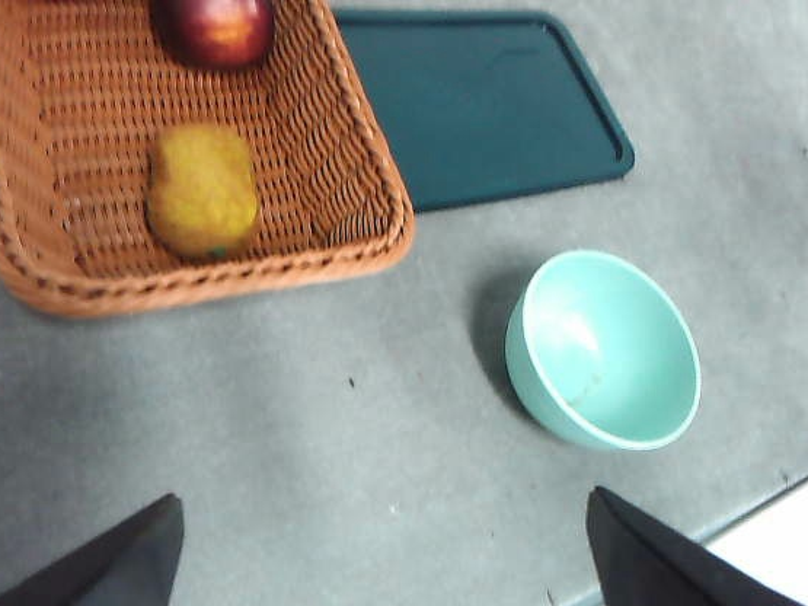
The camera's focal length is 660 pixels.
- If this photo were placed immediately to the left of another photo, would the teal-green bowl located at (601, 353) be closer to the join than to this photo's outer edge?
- yes
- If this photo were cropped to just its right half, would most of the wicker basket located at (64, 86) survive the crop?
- no
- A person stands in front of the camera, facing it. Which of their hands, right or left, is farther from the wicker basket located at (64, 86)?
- left
